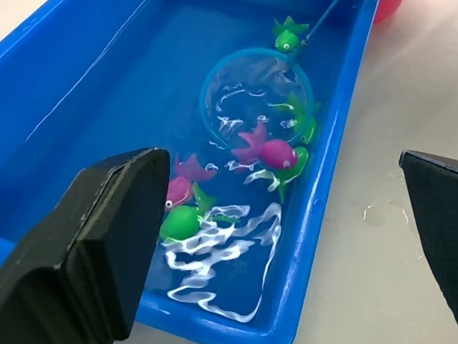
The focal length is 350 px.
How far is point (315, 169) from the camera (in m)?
0.165
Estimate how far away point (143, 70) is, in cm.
25.8
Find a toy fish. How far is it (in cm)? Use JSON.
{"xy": [288, 30], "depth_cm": 28.7}
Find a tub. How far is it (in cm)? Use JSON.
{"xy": [98, 73], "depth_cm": 24.5}
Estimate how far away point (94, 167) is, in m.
0.073
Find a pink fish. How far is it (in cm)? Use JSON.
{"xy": [276, 153], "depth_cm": 20.8}
